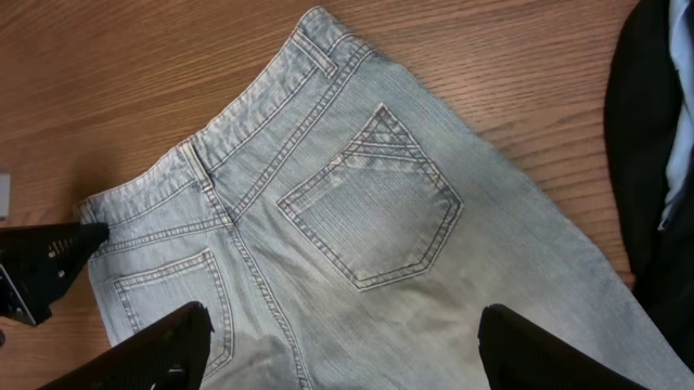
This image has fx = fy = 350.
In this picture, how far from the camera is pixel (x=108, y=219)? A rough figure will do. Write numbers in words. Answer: fifteen inches
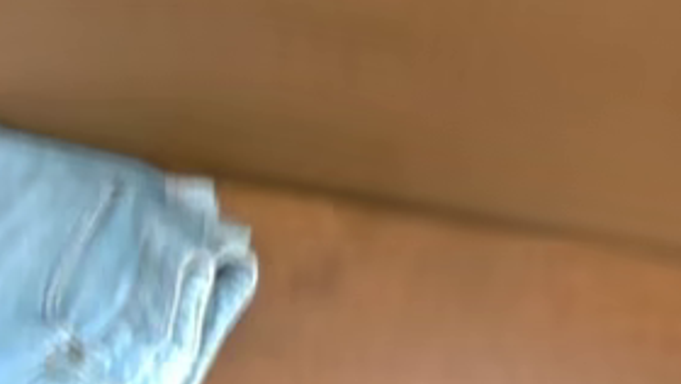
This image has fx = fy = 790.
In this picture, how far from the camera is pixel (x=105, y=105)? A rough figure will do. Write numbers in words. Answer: twenty-two inches
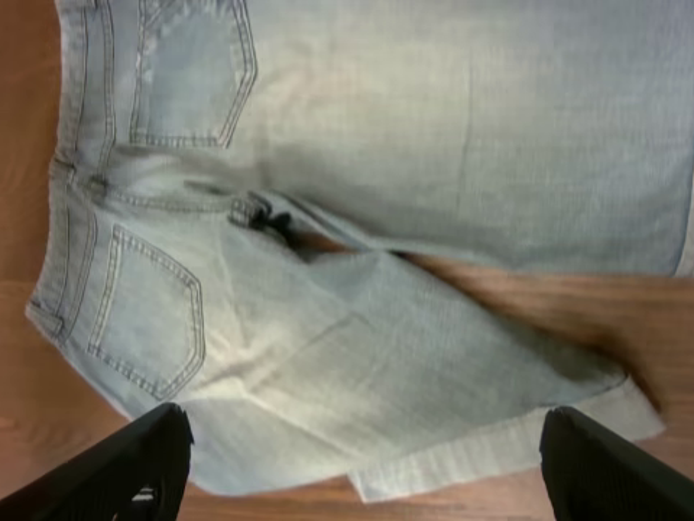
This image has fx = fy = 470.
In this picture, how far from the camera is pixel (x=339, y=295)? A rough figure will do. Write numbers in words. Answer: thirteen inches
